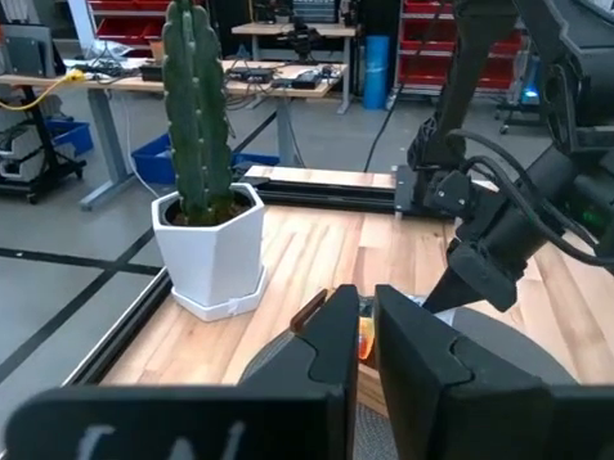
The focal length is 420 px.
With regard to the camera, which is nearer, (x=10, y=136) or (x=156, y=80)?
(x=156, y=80)

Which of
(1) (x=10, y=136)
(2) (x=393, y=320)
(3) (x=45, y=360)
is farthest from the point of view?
(1) (x=10, y=136)

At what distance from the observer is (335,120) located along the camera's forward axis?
4.17 metres

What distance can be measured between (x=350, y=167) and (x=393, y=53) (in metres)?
1.86

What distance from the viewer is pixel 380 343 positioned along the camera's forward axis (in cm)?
9.4

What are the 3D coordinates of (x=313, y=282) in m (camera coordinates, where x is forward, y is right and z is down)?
(0.607, 0.010, 0.076)

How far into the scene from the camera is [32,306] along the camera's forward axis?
1.89 m

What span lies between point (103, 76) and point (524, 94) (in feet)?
12.18

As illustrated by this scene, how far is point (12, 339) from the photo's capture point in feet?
5.63

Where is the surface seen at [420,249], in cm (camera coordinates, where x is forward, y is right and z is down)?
(67.1, 18.5, 3.3)

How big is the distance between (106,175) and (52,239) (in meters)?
0.86

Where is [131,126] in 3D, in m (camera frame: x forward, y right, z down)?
(3.630, -1.488, -0.883)

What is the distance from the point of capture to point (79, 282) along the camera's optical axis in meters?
2.03

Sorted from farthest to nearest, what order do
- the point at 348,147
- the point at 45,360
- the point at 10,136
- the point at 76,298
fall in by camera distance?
the point at 348,147
the point at 10,136
the point at 76,298
the point at 45,360

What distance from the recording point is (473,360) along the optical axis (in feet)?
0.21

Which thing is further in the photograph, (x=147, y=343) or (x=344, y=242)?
(x=344, y=242)

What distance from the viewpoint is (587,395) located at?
1.32 inches

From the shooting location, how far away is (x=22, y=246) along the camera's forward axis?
91.40 inches

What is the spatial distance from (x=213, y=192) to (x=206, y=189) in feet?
0.03

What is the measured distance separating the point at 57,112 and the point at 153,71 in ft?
4.31

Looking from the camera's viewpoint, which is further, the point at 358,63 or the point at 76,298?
the point at 358,63

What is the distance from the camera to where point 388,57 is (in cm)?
421.4

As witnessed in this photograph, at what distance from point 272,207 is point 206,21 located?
0.43m
